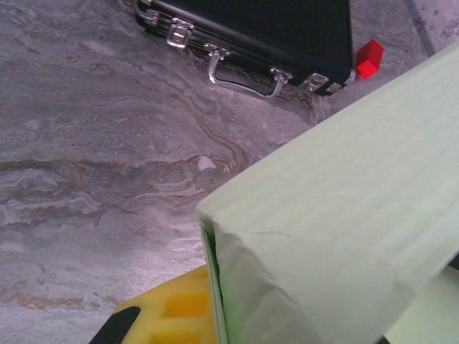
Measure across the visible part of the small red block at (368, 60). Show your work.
Actual size ≈ 7.2 cm
Opposite edges: (364, 78), (374, 39)
Apparent size = sqrt((374 - 364)^2 + (78 - 39)^2) = 40 px
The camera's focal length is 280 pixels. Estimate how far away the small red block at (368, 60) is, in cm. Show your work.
Depth = focal length * actual size / apparent size = 280 * 7.2 / 40 = 50.4 cm
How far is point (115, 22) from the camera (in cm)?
33.5
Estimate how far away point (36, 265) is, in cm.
24.7
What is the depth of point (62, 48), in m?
0.302
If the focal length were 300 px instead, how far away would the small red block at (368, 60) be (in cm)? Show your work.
Depth = focal length * actual size / apparent size = 300 * 7.2 / 40 = 54.0 cm
